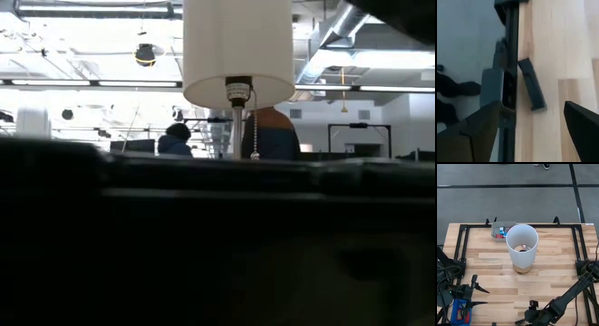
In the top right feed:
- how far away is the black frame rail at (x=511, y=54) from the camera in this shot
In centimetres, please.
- 21.6 centimetres
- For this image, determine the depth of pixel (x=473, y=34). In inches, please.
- 52.3 inches
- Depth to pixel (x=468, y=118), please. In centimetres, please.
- 7.4 centimetres
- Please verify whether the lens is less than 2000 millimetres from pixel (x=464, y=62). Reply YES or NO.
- YES
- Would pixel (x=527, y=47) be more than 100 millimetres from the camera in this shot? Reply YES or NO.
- YES
